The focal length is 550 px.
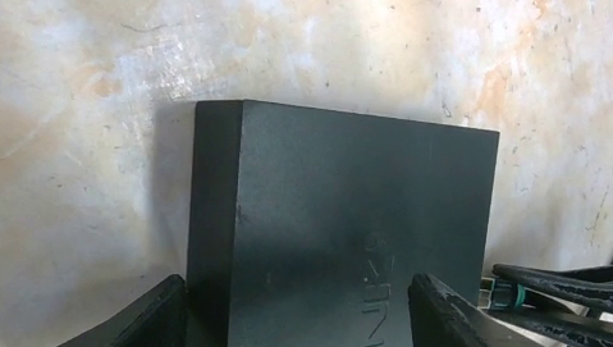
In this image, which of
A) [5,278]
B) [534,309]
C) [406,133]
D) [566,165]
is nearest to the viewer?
[5,278]

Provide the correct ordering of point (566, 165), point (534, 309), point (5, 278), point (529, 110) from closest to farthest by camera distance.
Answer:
point (5, 278) → point (534, 309) → point (529, 110) → point (566, 165)

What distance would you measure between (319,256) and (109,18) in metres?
0.078

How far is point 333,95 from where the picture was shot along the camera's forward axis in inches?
6.93

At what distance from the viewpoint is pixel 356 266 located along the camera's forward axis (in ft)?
0.499

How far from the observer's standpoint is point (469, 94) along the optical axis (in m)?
0.214

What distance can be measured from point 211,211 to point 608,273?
0.582 ft

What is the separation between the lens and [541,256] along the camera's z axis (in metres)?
0.257

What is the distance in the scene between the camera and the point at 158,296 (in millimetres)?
122

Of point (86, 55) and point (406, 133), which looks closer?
point (86, 55)

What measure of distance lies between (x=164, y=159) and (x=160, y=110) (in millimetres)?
13

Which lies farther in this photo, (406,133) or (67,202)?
(406,133)

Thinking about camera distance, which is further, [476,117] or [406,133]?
[476,117]

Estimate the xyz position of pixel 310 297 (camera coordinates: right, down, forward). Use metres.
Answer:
(0.001, 0.033, 0.144)

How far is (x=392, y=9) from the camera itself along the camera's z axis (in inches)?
7.36

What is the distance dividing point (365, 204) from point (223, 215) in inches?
1.59

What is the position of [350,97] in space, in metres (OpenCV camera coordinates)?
(0.014, -0.024, 0.180)

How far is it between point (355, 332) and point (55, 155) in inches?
3.60

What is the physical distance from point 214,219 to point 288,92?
0.161 ft

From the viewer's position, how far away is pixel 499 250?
0.237 meters

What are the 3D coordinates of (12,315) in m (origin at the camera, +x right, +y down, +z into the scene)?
(-0.069, 0.033, 0.126)

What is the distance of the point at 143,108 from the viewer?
0.141 meters

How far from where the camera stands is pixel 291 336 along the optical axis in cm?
14.1
